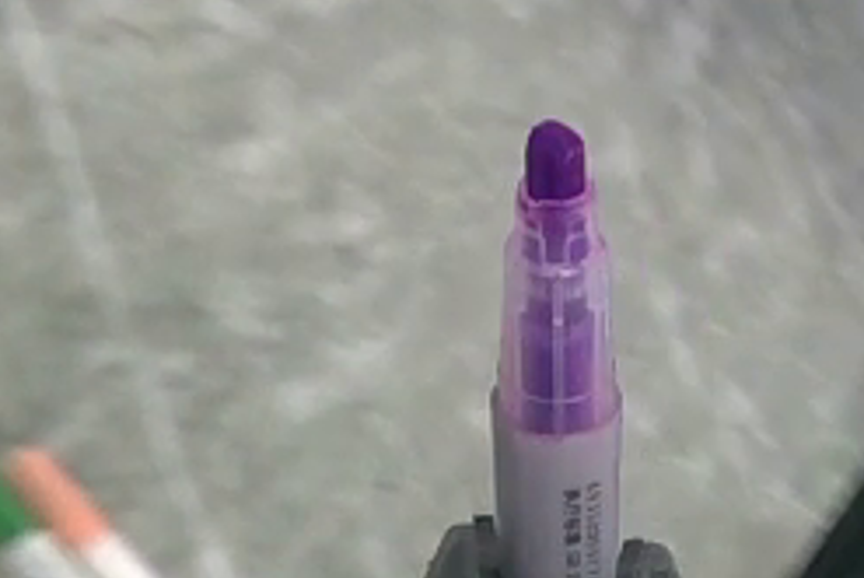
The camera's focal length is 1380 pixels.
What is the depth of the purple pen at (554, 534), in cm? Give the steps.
True span ≈ 1.0 cm
Opposite edges: (501, 534), (617, 534)
Span in the image = 617 - 501 = 116 px
Depth = focal length * true span / span in the image = 1380 * 1.0 / 116 = 11.9 cm
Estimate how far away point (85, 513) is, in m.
0.370
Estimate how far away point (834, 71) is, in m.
0.686
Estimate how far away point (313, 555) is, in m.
0.417
